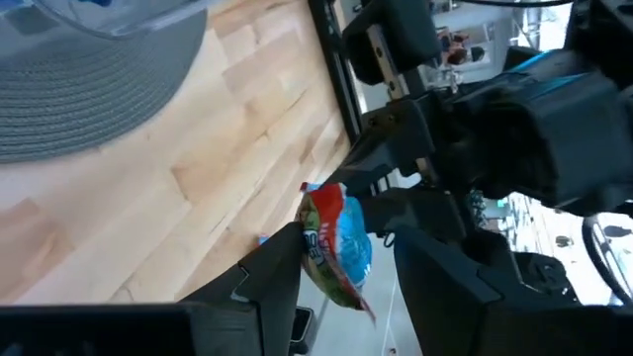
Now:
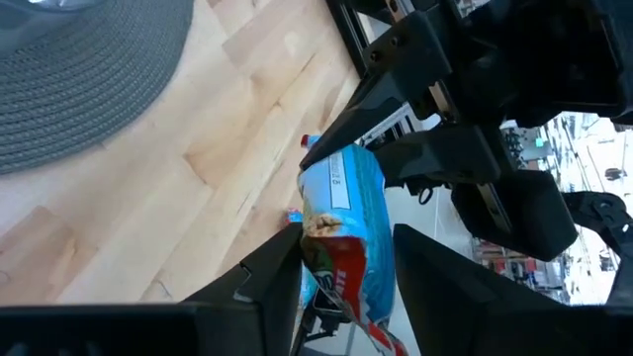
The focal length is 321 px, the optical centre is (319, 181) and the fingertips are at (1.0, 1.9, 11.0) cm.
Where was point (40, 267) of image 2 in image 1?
[16, 258]
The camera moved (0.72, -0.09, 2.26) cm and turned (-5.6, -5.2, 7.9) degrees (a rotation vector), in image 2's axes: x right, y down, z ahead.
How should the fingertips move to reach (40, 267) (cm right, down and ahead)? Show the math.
Same point in image 1: (16, 258)
Lens distortion: small
Without the rotation = (16, 258) rotated by (5.6, 5.2, -7.9) degrees = (83, 256)
Parallax in x = 83 − 40 = 43 px
Pixels from centre = 83 − 319 = -236 px
Depth = (focal length × move right − pixels from centre × move ahead) ÷ parallax = (321 × 0.72 − (-236) × 2.26) ÷ 43 = (231.12 − (-533.36)) ÷ 43 = 764.48 ÷ 43 = 17.8 cm
Right of the camera ≈ -15.7 cm
Down from the camera ≈ 4.9 cm
From the fingertips = (right, down, depth) − fingertips = (-15.7, 4.9, 17.8) − (1.0, 1.9, 11.0) = (-16.7, 3.0, 6.8) cm
Would closing now pinch that exact spot? no
